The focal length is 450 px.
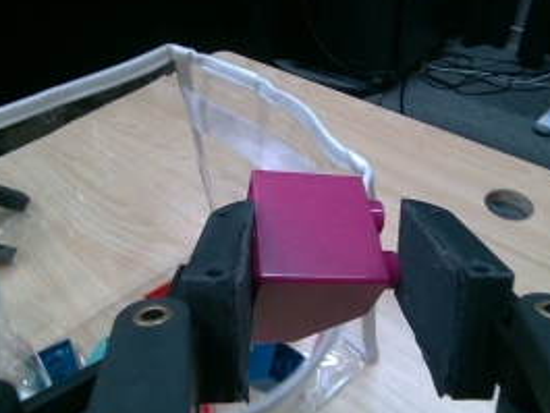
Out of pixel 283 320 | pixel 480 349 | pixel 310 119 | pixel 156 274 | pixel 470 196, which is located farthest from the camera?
pixel 470 196

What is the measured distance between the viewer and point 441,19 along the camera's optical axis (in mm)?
1961

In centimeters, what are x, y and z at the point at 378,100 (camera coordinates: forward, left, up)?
(186.5, -43.4, 44.2)

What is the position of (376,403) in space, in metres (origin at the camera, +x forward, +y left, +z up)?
(0.332, -0.076, -0.146)

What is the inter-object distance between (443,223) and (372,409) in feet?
0.935

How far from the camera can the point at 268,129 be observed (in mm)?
318

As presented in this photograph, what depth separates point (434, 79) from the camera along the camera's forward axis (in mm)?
1961

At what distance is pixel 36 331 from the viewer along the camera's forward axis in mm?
402

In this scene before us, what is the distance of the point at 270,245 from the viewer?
0.310 ft

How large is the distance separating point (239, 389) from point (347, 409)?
0.946 feet

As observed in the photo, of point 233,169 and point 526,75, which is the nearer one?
point 233,169

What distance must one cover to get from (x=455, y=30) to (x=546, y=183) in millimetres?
1949

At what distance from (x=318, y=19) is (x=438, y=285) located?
1877 mm

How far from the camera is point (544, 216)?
45.5 centimetres

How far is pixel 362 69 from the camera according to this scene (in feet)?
6.073

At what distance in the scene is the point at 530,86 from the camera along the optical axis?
6.138 ft

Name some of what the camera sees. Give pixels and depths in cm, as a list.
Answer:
- bag (266,131): 32.0 cm
- magenta brick (312,250): 9.5 cm

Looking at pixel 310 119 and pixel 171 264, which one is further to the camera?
pixel 171 264
